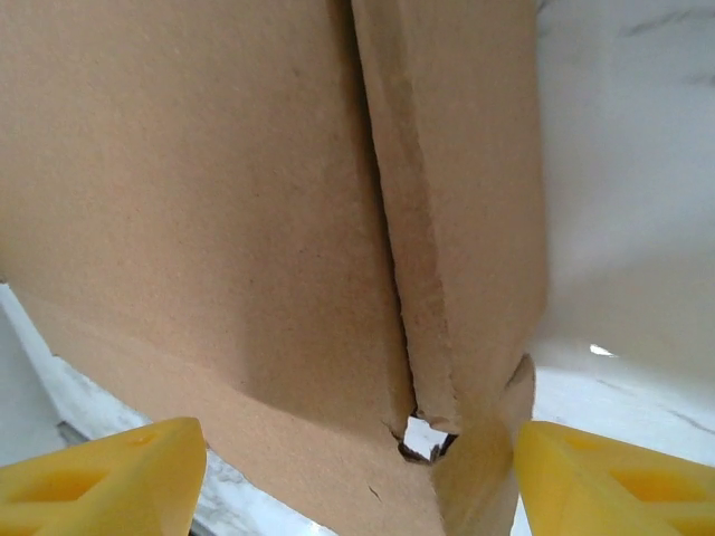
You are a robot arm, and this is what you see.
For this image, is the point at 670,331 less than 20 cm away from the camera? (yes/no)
Yes
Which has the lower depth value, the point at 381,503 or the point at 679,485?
The point at 679,485
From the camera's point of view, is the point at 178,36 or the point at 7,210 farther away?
The point at 7,210
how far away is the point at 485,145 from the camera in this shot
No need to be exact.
7 cm
